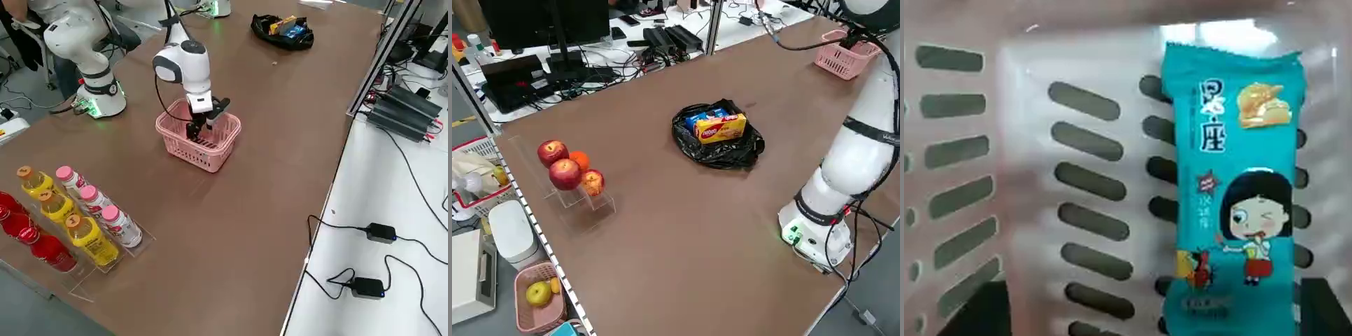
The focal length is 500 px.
[request] The slim teal snack at (x=1232, y=203) is on the left or the right of the end effector?
[reply] right
[request] How far does the arm still need to advance before the fingertips are even with the slim teal snack at (x=1232, y=203)? Measure in inches.
[reply] approximately 1.3 inches
